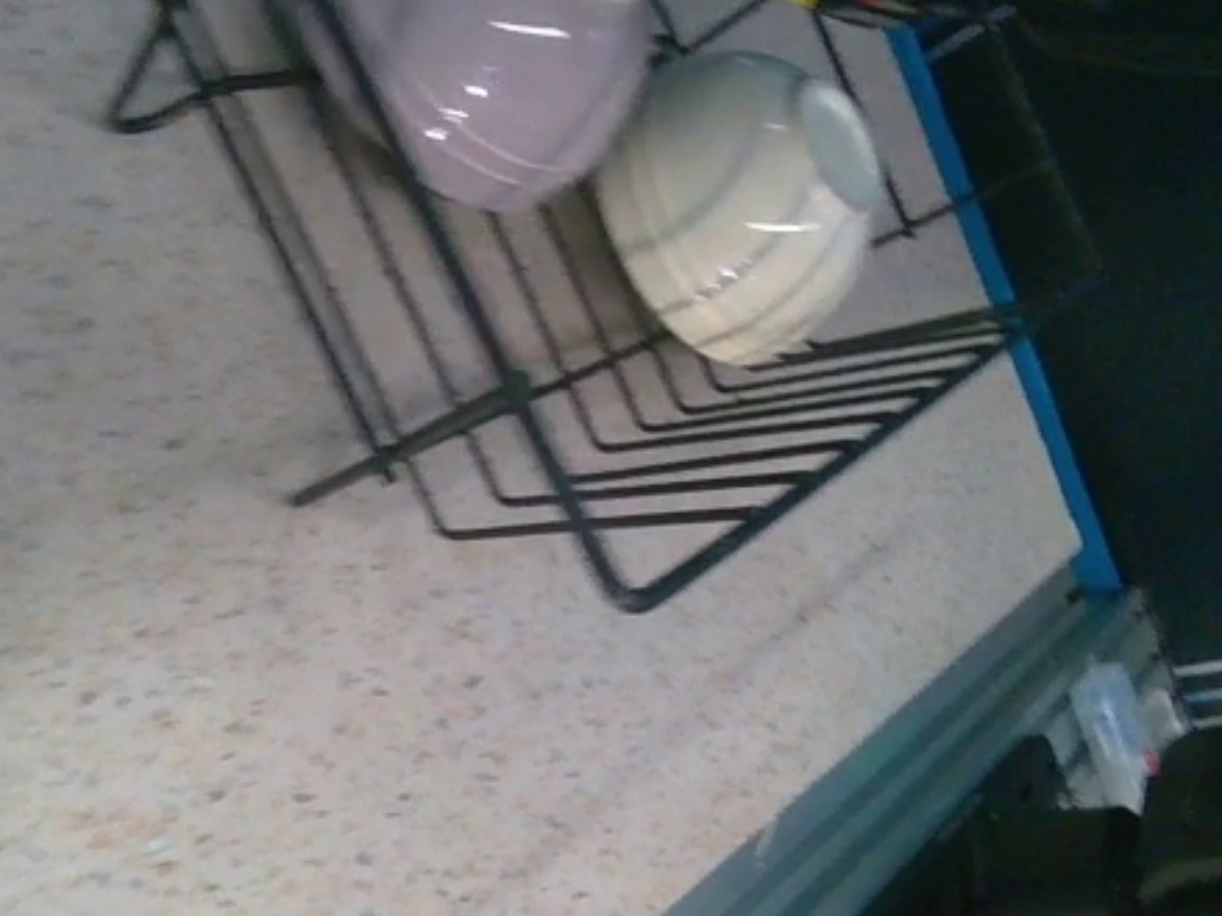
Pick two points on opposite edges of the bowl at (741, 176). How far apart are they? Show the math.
Real size ≈ 9.4 cm
Edges: (667, 323), (815, 77)
Size in pixels = √((815 - 667)² + (323 - 77)²) = 287 px
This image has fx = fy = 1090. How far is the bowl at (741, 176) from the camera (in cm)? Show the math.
Distance = focal length × real size / size in pixels = 1090 × 9.4 / 287 = 35.7 cm
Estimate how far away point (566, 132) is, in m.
0.317
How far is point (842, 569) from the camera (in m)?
0.475
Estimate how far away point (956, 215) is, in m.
0.645
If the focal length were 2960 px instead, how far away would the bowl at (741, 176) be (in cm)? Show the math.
Distance = focal length × real size / size in pixels = 2960 × 9.4 / 287 = 96.9 cm
